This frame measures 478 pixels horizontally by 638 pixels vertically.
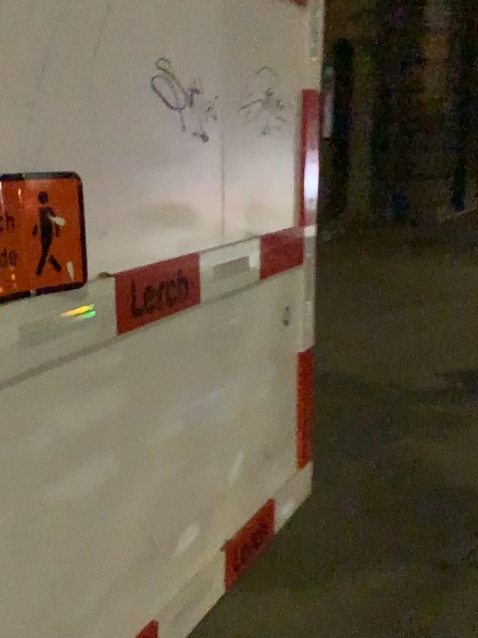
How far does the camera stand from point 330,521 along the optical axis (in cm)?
357

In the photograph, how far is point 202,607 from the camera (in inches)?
109

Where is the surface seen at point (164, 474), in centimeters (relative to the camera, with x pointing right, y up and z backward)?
(-21, -44, -255)

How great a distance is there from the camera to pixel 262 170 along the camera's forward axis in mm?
3169

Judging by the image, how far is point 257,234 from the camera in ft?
10.4

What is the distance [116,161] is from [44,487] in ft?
2.61

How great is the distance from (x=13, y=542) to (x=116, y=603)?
1.77 ft

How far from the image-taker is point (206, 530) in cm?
286

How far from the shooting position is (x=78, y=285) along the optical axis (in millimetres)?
1971

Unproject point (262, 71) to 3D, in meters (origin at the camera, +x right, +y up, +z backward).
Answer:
(0.08, 0.83, -3.11)

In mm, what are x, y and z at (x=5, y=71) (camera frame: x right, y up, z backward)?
(-449, 474, -1743)

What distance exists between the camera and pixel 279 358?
347 cm

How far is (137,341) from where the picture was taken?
2.36 metres

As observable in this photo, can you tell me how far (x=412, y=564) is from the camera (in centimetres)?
320
